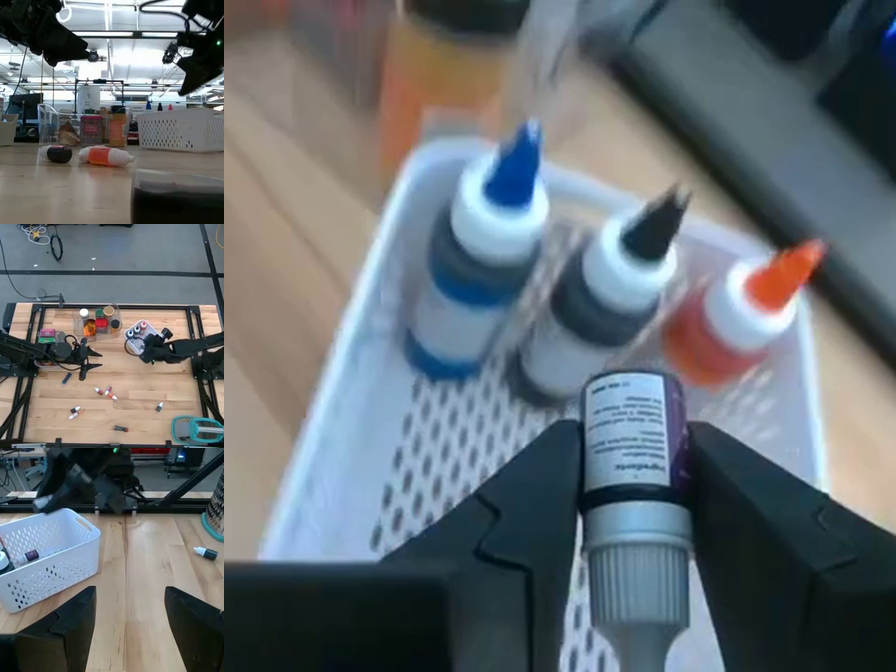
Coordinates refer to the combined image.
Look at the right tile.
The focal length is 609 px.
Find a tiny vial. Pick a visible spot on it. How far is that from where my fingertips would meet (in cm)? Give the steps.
Where the fingertips would meet: at (644, 443), depth: about 10.9 cm
Tiny vial: at (633, 448), depth: about 9.5 cm
Forward = object depth - fingertip depth = 9.5 - 10.9 = -1.4 cm
Right of the fingertips: about -0.3 cm
Down from the fingertips: about -0.1 cm
Straight-line distance = sqrt(forward^2 + right^2 + down^2) = sqrt((-1.4)^2 + (-0.3)^2 + (-0.1)^2) = 1.4 cm
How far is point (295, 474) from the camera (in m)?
0.133
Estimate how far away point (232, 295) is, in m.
0.235
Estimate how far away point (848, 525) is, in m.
0.067
